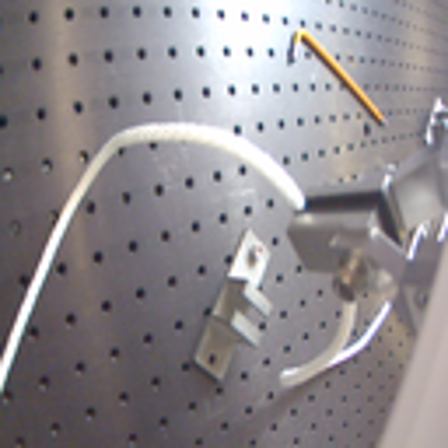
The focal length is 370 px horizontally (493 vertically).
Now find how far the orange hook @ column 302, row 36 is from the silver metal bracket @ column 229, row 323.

around 22.0cm

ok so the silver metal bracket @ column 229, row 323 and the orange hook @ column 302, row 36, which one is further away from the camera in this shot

the orange hook

